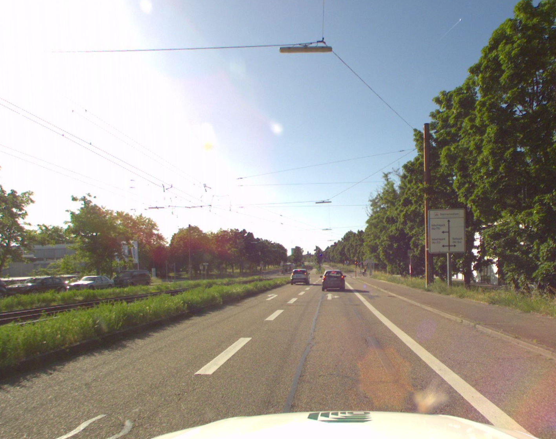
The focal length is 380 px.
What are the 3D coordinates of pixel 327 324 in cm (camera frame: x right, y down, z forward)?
(136, 278, 989)

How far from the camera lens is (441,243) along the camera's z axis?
69.8ft

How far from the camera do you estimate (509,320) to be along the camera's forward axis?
9.23 meters

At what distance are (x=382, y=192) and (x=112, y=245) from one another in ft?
104

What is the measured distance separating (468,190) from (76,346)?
642 inches

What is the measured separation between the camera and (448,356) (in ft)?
19.6

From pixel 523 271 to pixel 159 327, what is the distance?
49.8ft

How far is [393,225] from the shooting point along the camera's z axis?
37935 millimetres

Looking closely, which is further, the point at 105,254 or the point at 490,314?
the point at 105,254

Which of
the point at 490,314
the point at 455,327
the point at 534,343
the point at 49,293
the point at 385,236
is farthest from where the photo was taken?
the point at 385,236

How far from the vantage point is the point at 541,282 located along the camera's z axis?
46.3 feet

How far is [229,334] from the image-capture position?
8823mm

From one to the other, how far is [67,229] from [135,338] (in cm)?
4807

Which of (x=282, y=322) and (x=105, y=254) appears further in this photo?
(x=105, y=254)

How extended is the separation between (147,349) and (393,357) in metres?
4.68

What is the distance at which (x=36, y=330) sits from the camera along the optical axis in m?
7.12

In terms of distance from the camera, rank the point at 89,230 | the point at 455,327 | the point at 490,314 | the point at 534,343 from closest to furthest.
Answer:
the point at 534,343, the point at 455,327, the point at 490,314, the point at 89,230

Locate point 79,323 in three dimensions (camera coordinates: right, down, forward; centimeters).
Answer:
(-397, 214, 829)

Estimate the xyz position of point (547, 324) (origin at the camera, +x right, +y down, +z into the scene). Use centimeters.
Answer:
(667, 252, 834)

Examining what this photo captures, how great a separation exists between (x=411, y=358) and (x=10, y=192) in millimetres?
37182

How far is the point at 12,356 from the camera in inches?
243

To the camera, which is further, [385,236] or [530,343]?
[385,236]

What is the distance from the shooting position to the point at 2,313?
1510cm
